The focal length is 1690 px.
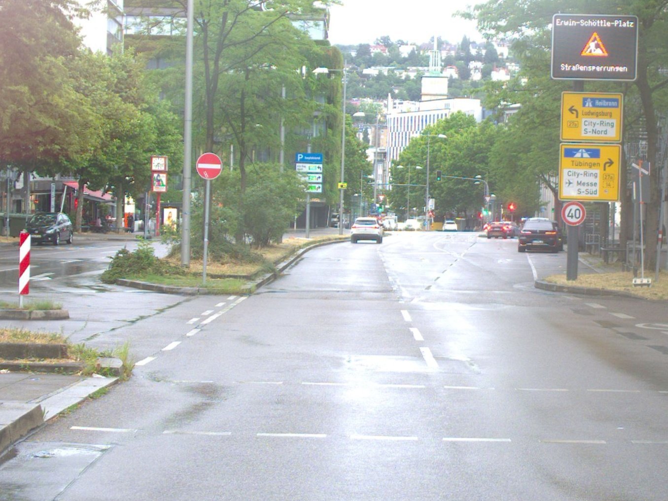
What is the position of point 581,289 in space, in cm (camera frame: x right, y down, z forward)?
(583, 90, 3958)

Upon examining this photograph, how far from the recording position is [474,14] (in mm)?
47006

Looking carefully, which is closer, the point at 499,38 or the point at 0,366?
the point at 0,366

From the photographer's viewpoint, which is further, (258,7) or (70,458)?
(258,7)

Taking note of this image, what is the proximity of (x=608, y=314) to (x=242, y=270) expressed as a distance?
14829 millimetres

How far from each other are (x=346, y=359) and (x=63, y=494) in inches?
400

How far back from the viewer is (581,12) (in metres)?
44.0

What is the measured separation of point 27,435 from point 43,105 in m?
61.8

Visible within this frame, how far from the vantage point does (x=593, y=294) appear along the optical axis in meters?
37.9

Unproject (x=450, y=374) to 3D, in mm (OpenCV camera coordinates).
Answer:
(1265, 1339, 18338)

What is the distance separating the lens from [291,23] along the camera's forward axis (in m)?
52.4

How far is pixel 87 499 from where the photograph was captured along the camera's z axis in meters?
9.66

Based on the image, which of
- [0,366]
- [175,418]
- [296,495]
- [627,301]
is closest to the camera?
[296,495]

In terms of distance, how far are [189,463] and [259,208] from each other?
44.1m

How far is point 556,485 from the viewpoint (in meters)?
10.6

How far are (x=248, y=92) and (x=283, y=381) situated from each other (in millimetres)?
43119

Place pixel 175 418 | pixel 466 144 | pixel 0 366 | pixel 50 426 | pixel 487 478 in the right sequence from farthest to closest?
1. pixel 466 144
2. pixel 0 366
3. pixel 175 418
4. pixel 50 426
5. pixel 487 478

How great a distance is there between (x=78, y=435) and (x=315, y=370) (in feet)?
20.3

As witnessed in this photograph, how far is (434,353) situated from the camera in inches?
828

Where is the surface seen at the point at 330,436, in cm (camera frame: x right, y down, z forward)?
(-3, 140, 1282)

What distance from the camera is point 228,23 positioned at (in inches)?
1993

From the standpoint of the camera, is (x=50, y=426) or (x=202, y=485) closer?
(x=202, y=485)

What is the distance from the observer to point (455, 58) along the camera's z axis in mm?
41552
